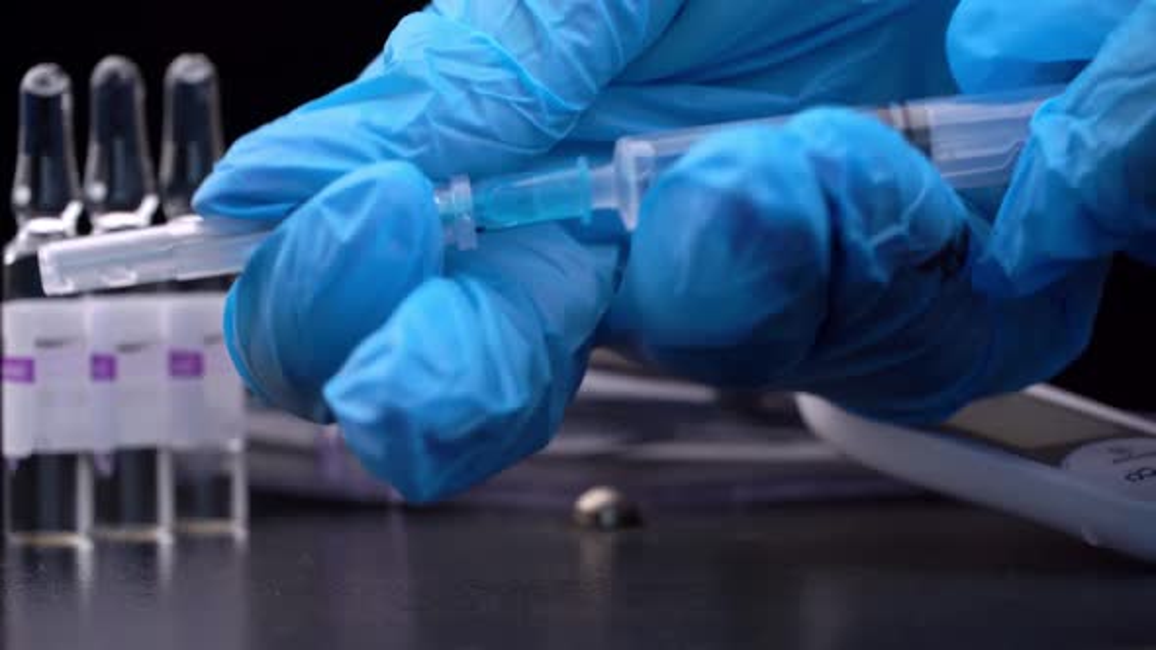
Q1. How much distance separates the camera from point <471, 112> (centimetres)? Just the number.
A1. 28.3

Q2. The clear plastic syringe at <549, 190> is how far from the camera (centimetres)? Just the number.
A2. 27.6

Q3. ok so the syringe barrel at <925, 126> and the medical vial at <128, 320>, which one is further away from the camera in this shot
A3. medical vial

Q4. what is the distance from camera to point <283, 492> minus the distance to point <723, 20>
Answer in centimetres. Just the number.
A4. 15.6

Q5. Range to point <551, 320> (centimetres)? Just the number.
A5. 28.1

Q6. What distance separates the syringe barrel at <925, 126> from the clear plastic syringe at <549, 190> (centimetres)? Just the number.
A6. 4.3

